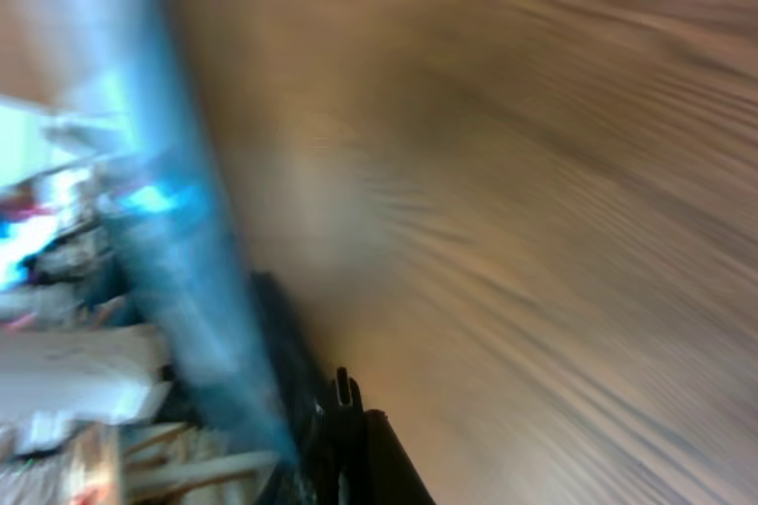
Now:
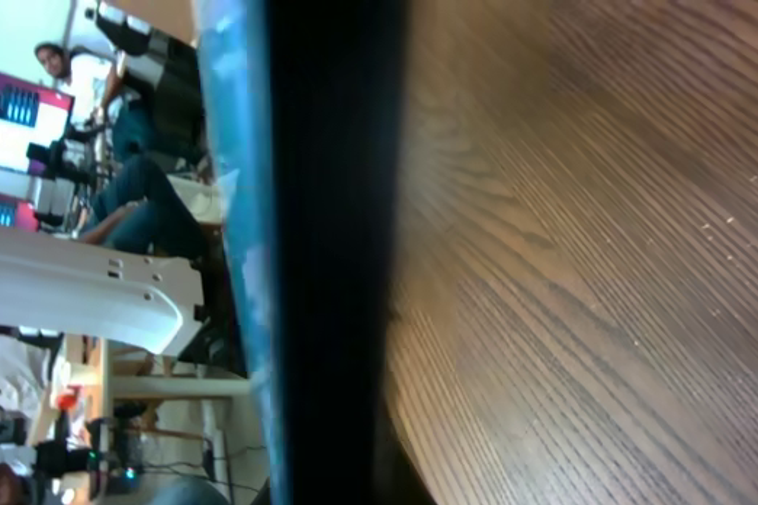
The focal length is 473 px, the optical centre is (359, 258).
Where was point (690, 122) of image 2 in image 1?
[546, 102]
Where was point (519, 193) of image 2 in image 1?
[430, 199]
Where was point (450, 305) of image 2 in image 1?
[395, 317]
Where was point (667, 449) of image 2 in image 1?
[594, 400]
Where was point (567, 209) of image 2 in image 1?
[470, 203]
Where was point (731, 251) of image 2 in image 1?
[602, 205]
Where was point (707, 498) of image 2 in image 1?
[636, 436]
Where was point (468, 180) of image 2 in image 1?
[388, 199]
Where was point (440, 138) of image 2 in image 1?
[359, 167]
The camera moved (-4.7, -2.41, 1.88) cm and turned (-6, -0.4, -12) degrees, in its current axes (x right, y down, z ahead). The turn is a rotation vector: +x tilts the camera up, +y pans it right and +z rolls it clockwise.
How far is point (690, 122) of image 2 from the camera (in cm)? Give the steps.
Match in image 1: (546, 102)
Lens distortion: small
With the camera's turn undone = (546, 102) rotated by (6, 0.4, 12) degrees = (592, 90)
Shift in x = 592 - 690 = -98 px
Pixels from centre = 592 - 359 = 233 px
Depth = (focal length × move right - pixels from centre × move ahead) / shift = (473 × (-4.7) - 233 × 1.88) / (-98) = (-2223.1 - 438.04) / (-98) = -2661.14 / (-98) = 27.2 cm
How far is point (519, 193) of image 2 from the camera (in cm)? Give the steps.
Match in image 1: (430, 199)
Lens distortion: small
With the camera's turn undone = (430, 199) rotated by (6, 0.4, 12) degrees = (451, 165)
Shift in x = 451 - 519 = -68 px
Pixels from centre = 451 - 359 = 92 px
Depth = (focal length × move right - pixels from centre × move ahead) / shift = (473 × (-4.7) - 92 × 1.88) / (-68) = (-2223.1 - 172.96) / (-68) = -2396.06 / (-68) = 35.2 cm
